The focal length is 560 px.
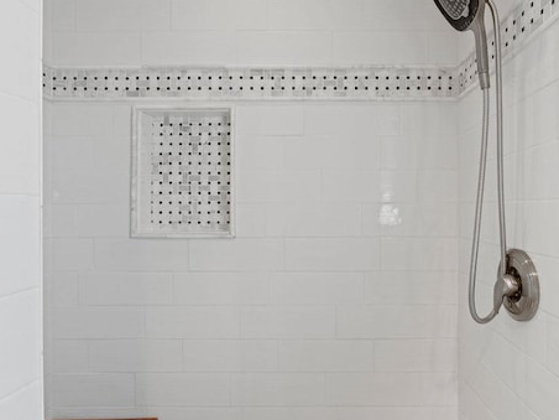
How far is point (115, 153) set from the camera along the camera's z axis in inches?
85.1

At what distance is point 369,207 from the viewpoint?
208 centimetres

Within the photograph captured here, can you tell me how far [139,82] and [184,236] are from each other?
1.98 feet

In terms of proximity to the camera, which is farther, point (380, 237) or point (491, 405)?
point (380, 237)

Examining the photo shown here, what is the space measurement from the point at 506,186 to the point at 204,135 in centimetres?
118

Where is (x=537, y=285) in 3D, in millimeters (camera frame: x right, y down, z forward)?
(612, 180, 1281)

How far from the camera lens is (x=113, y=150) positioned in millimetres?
2161

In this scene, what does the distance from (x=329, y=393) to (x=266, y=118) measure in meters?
1.07

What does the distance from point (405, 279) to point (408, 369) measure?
34 cm

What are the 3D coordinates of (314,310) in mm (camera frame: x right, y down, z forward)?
(135, 379, 2110)

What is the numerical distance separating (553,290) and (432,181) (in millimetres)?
917

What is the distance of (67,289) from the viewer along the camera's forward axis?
86.1 inches

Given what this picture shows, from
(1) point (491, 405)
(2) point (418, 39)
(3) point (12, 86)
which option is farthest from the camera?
(2) point (418, 39)

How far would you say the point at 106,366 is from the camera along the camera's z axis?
2.17 m

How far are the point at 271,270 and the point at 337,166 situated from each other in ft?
1.52

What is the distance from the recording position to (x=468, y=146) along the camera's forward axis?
6.32ft

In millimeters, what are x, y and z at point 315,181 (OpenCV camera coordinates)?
(139, -108, 2098)

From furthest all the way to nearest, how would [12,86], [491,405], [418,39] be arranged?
1. [418,39]
2. [491,405]
3. [12,86]

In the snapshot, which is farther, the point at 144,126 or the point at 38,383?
the point at 144,126

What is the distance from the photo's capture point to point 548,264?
122 centimetres

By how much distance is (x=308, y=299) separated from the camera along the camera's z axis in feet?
6.92

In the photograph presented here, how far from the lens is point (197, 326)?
2147 millimetres

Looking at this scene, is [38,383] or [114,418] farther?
[114,418]
